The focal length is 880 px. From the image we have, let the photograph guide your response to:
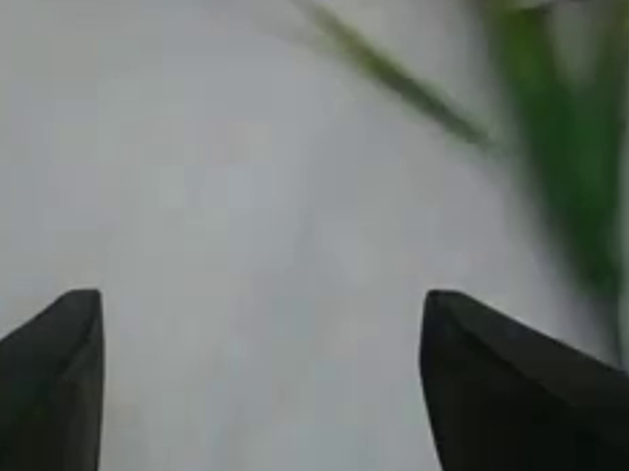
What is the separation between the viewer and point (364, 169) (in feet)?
1.070

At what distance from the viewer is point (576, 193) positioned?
1.130 ft

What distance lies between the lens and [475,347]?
0.093m

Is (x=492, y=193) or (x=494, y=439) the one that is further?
(x=492, y=193)

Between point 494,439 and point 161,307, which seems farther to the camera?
point 161,307

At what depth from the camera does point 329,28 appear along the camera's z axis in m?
0.330

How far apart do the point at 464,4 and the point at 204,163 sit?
0.128 meters

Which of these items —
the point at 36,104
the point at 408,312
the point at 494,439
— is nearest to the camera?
the point at 494,439

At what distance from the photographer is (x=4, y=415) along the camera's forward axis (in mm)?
69

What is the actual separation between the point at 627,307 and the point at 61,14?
9.39 inches

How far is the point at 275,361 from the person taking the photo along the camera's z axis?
0.995ft

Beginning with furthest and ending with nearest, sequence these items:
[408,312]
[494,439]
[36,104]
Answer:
[408,312] > [36,104] > [494,439]

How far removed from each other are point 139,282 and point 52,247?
3.1 cm

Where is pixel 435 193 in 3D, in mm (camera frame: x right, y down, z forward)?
(43, -16, 335)

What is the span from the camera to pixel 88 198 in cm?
28.7

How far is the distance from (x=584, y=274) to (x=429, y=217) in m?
0.065

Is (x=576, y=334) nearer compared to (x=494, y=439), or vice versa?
(x=494, y=439)

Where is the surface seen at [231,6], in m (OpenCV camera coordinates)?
(-0.031, -0.084, 0.317)

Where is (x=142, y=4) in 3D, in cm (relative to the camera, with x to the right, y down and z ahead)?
(-6.2, -8.3, 30.4)

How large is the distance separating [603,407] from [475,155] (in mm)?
272

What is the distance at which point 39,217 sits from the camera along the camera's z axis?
280 millimetres

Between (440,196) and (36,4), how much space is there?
162 millimetres

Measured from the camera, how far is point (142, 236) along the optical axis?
292 mm
